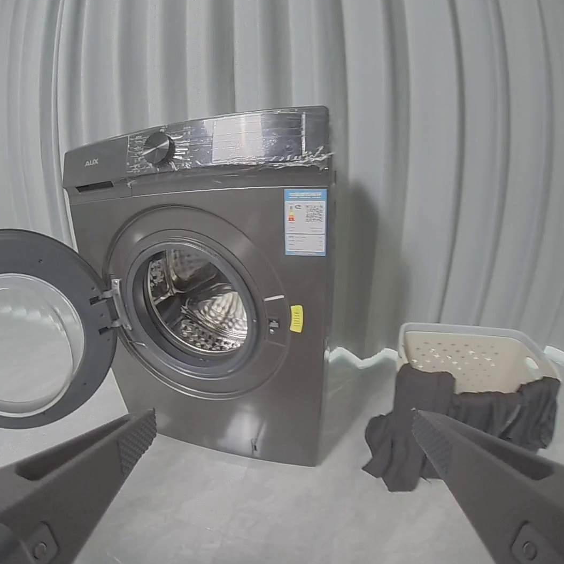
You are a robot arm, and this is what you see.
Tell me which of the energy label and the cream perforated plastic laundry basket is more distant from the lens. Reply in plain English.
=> The cream perforated plastic laundry basket is the more distant one.
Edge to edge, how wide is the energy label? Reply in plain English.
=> Somewhere near 6.8 cm.
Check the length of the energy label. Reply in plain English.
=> Best guess, 10.9 cm.
